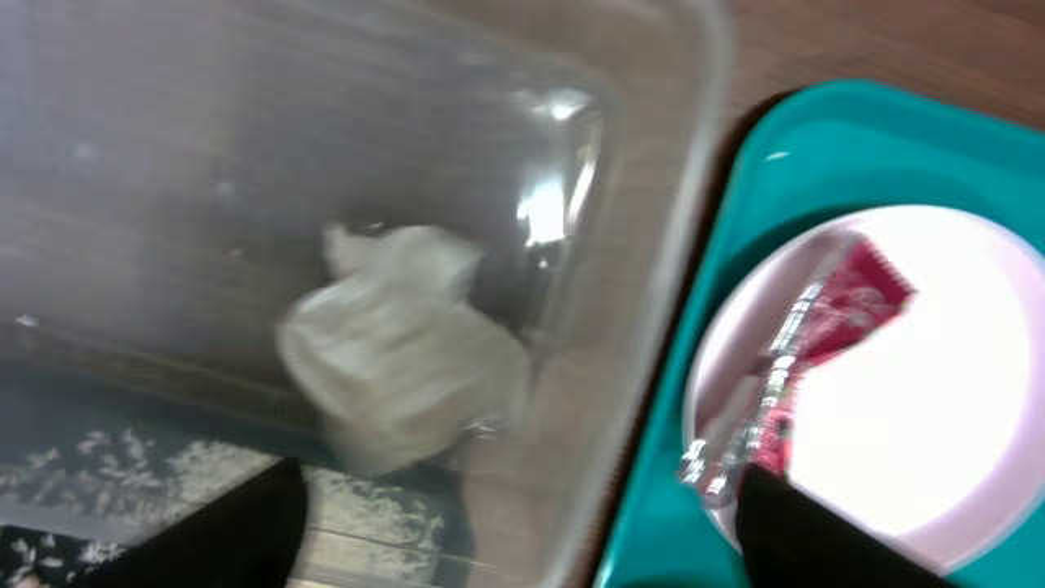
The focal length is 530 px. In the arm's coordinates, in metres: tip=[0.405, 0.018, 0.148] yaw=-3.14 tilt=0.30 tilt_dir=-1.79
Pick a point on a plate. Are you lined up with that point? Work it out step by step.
Plate: pixel (920, 415)
Where the gripper would land: (499, 316)
Error right in the picture ≈ 0.209 m
Error up in the picture ≈ -0.050 m
Picture right, in the arm's axes = (cos(yaw), sin(yaw)) = (cos(-3.14), sin(-3.14)) = (-1.000, -0.002)
Picture up, in the arm's axes = (-sin(yaw), cos(yaw)) = (0.002, -1.000)
Move = error right × picture right + error up × picture up = 0.209 × (-1.000, -0.002) + (-0.050) × (0.002, -1.000) = (-0.209, 0.050) m
Goal = tip + move = (0.405, 0.018) + (-0.209, 0.050) = (0.196, 0.068) m
Distance to move = √((-0.209)² + 0.050²) = 0.215 m
Lined up (within 0.02 m)? 0.215 ≥ 0.02, so no
